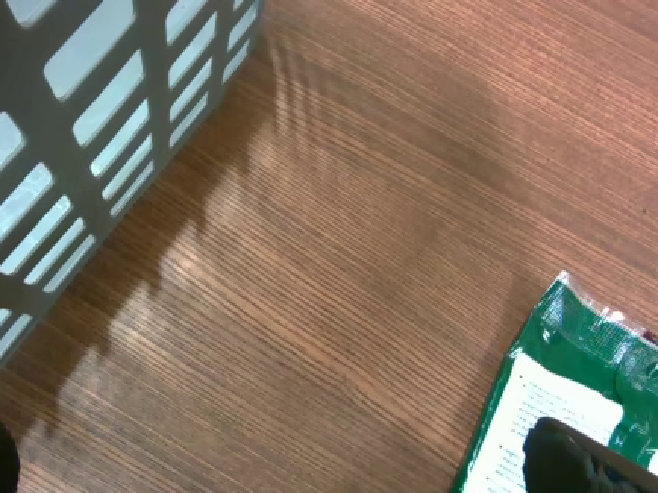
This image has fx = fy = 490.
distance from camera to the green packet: 233 mm
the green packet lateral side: right
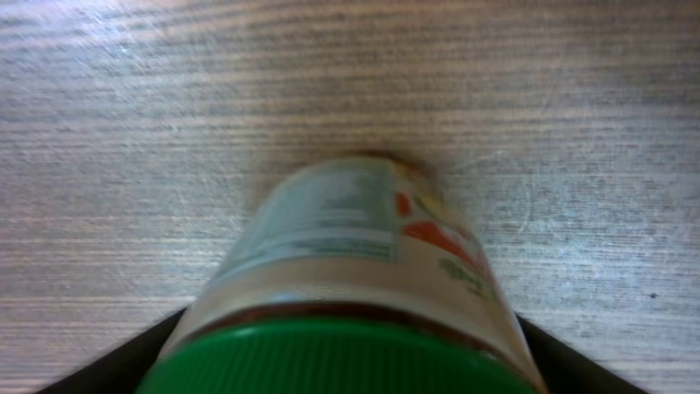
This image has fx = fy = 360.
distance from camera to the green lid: 48 mm
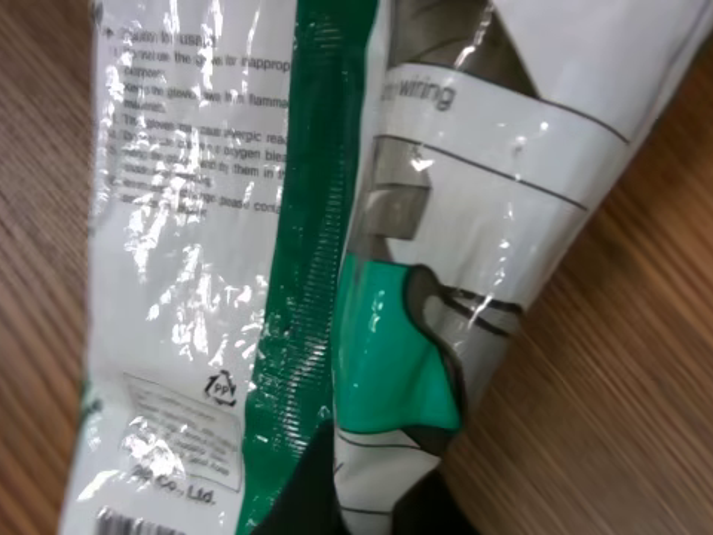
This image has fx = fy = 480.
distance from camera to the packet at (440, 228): 65 mm
